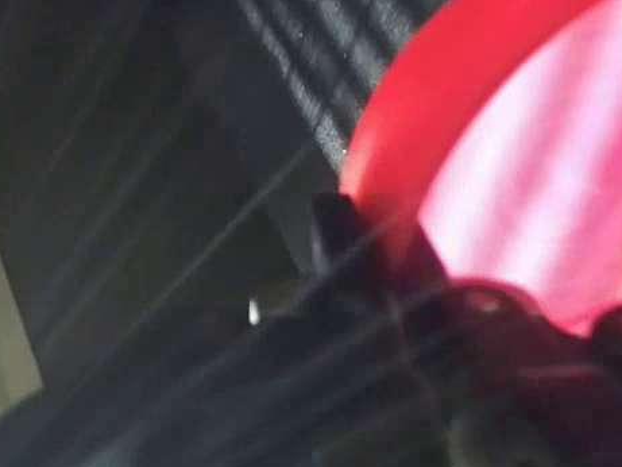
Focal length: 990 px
distance from camera to the spot at 552,406 - 4.1 inches
distance from camera to the spot at 333,107 - 29.5 inches
distance from camera to the spot at 601,404 - 4.1 inches
distance from camera to the spot at 333,58 - 28.5 inches
distance from camera to the spot at 429,6 - 23.6 inches
distance from camera to the spot at 342,288 - 5.4 inches
